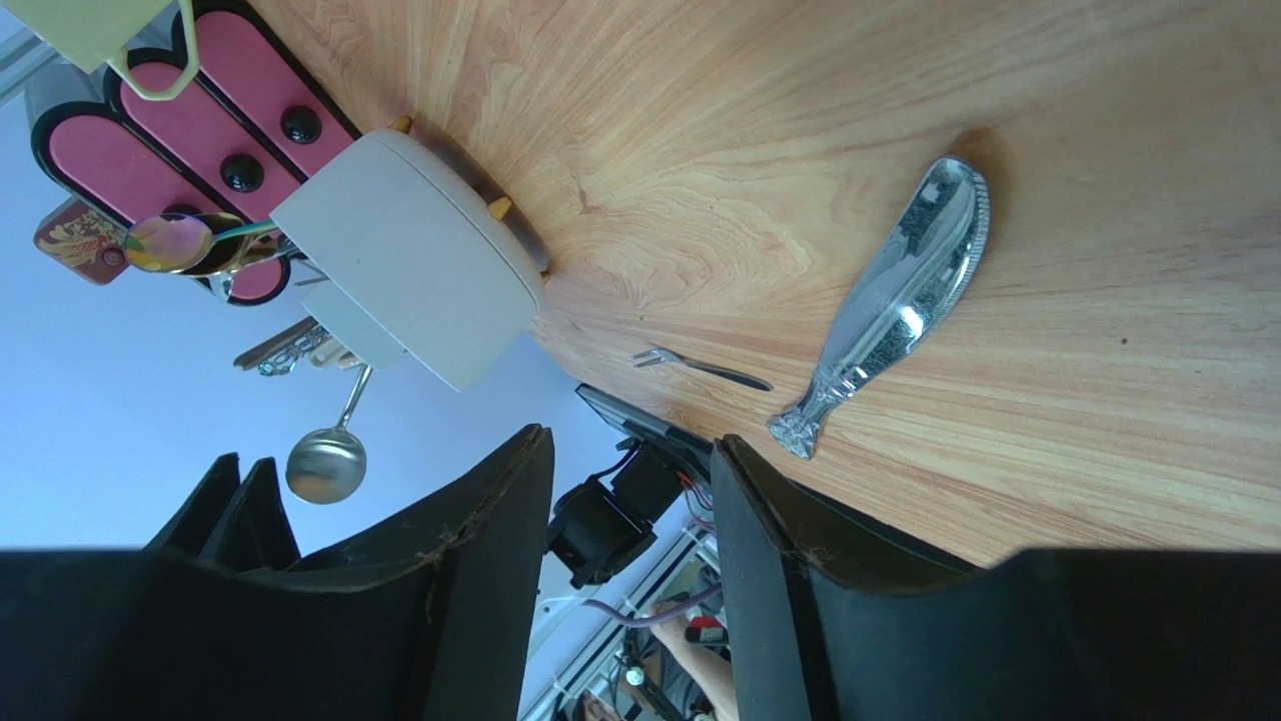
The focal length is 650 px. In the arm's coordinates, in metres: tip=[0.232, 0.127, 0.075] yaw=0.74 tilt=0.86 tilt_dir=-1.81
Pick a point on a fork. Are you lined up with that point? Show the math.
Fork: pixel (656, 356)
Where the gripper would land if it went straight down: (811, 242)
Error right in the image ~ -0.044 m
Error up in the image ~ -0.214 m
Image right, in the arm's axes = (cos(yaw), sin(yaw)) = (cos(0.74), sin(0.74)) = (0.738, 0.674)
Image up, in the arm's axes = (-sin(yaw), cos(yaw)) = (-0.674, 0.738)
Move = error right * image right + error up * image up = -0.044 * (0.738, 0.674) + (-0.214) * (-0.674, 0.738) = (0.112, -0.188) m
New position = tip + move = (0.232, 0.127) + (0.112, -0.188) = (0.344, -0.061) m
Distance to move = sqrt(0.112**2 + (-0.188)**2) = 0.219 m
Lined up (within 0.02 m)? 0.219 >= 0.02, so no
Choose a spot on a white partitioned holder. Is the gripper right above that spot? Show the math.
White partitioned holder: pixel (393, 226)
Where the gripper would land if it went straight down: (811, 242)
Error right in the image ~ -0.175 m
Error up in the image ~ -0.145 m (measured in the arm's xy plane; from this camera angle, the point appears above the landing spot)
Image right, in the arm's axes = (cos(yaw), sin(yaw)) = (cos(0.74), sin(0.74)) = (0.738, 0.674)
Image up, in the arm's axes = (-sin(yaw), cos(yaw)) = (-0.674, 0.738)
Move = error right * image right + error up * image up = -0.175 * (0.738, 0.674) + (-0.145) * (-0.674, 0.738) = (-0.031, -0.225) m
New position = tip + move = (0.232, 0.127) + (-0.031, -0.225) = (0.201, -0.098) m
Distance to move = sqrt((-0.031)**2 + (-0.225)**2) = 0.227 m
Lined up (within 0.02 m)? 0.227 >= 0.02, so no
